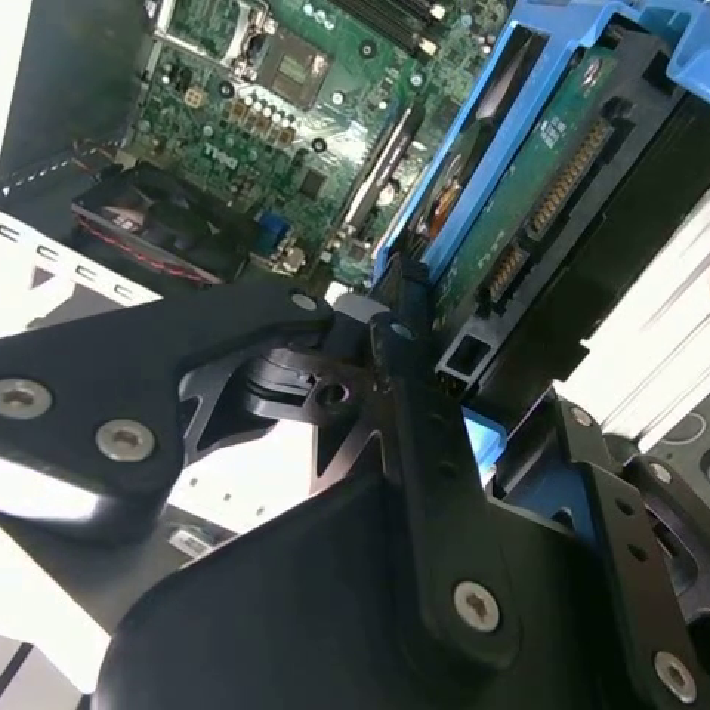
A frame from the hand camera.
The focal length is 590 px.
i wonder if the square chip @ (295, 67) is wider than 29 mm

yes

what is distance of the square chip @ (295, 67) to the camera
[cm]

40.5 cm

